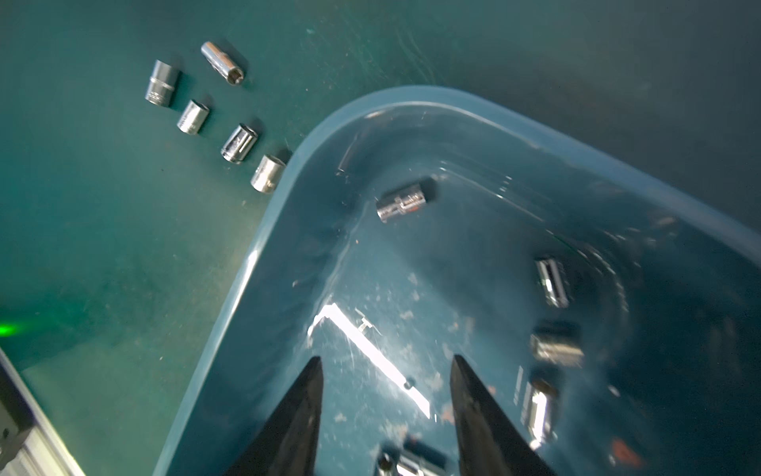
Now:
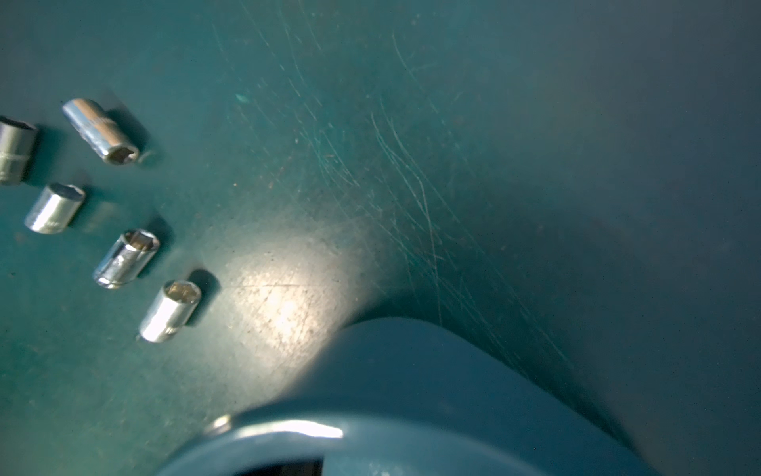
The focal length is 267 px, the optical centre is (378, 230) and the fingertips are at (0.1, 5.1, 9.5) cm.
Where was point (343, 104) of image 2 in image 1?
[376, 26]
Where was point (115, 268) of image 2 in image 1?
[234, 146]
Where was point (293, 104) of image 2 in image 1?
[344, 30]
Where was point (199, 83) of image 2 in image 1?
[282, 25]
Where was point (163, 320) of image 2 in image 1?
[265, 175]
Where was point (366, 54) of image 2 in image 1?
out of view
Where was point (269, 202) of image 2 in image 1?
[329, 98]
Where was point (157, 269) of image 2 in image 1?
[256, 154]
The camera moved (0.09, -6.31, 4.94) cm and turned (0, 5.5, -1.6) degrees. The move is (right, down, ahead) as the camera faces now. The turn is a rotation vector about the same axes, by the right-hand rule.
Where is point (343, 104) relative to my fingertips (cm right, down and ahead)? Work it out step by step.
In image 1: (376, 26)
Lens distortion: small, but non-square pixels can throw off triangulation
Depth by eye ~ 9.9 cm
Right of the camera ~ -1.3 cm
Down from the camera ~ -4.3 cm
From the fingertips = (right, down, depth) - fingertips = (-1.3, -4.3, 9.9) - (0.1, 5.1, 9.5) = (-1.4, -9.4, 0.4) cm
Between the fingers? no
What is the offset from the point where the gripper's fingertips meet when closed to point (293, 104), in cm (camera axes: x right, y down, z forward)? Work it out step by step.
In image 1: (344, 30)
Lens distortion: small, but non-square pixels can throw off triangulation
Depth by eye ~ 10.2 cm
Right of the camera ~ -3.3 cm
Down from the camera ~ -4.5 cm
From the fingertips = (right, down, depth) - fingertips = (-3.3, -4.5, 10.2) - (0.1, 5.1, 9.5) = (-3.4, -9.6, 0.7) cm
Between the fingers? no
